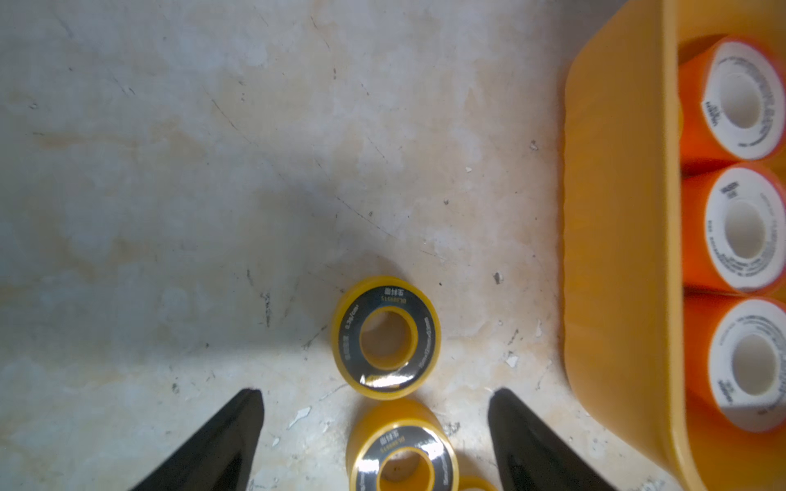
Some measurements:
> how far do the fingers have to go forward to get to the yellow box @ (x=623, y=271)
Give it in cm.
4.0 centimetres
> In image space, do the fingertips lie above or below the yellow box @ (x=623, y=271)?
below
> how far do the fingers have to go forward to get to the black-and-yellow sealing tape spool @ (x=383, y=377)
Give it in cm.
2.9 centimetres
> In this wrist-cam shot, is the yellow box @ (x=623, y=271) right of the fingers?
yep
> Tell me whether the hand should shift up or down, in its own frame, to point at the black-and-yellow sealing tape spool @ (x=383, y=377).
down
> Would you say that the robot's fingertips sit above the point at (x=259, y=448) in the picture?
yep
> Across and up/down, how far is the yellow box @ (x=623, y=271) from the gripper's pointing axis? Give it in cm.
right: 10.7 centimetres; up: 2.4 centimetres
